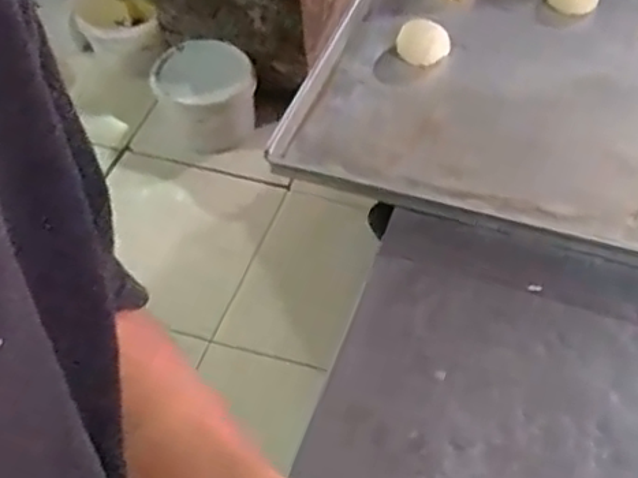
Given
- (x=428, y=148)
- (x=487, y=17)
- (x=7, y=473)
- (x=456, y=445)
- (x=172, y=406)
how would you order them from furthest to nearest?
(x=487, y=17)
(x=428, y=148)
(x=456, y=445)
(x=172, y=406)
(x=7, y=473)

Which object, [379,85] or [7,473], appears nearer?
[7,473]

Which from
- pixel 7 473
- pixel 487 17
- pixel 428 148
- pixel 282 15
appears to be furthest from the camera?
pixel 282 15

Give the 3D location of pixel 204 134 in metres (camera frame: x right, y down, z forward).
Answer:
(-0.269, -0.261, 1.947)

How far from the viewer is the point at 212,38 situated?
1.905 metres

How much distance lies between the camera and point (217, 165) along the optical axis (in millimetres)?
1920

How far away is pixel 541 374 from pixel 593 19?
0.476m

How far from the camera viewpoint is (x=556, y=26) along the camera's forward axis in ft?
2.821

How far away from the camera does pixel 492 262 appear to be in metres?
0.658

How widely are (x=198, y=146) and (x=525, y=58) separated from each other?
4.014 ft

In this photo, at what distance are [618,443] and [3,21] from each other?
51.3 cm

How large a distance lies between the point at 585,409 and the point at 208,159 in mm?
1453

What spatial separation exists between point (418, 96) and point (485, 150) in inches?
4.12

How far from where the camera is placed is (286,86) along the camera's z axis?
76.05 inches

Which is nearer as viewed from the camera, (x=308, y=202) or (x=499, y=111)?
(x=499, y=111)

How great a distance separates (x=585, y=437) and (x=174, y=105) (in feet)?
5.078

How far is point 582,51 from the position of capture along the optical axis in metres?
0.836

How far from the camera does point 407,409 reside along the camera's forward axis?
0.598m

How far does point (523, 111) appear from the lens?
79.6 centimetres

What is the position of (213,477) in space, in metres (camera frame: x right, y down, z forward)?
(-0.040, 0.097, 0.344)

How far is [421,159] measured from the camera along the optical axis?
74.9 cm

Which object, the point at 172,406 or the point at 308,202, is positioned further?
the point at 308,202

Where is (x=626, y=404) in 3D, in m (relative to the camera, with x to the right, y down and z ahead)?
(0.246, 0.135, 0.589)
